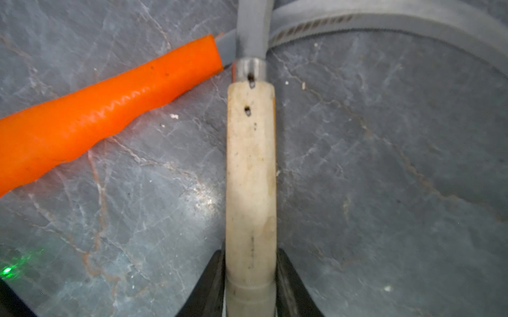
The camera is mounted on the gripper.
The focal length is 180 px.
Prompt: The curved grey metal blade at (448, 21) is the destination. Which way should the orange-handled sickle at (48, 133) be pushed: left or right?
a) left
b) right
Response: b

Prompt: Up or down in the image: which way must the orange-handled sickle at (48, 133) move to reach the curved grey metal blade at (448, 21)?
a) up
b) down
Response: a

